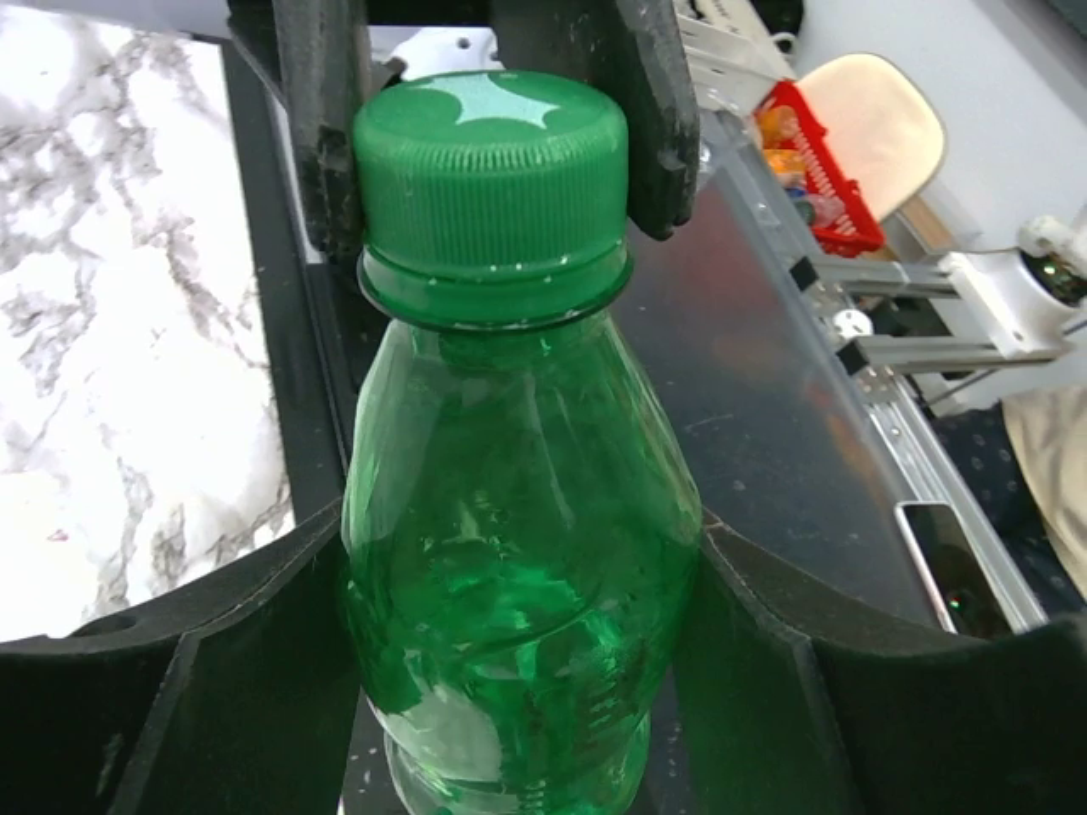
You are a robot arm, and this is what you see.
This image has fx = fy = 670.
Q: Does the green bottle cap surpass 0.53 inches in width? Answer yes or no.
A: Yes.
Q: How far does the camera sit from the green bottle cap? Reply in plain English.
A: Around 2.4 inches.
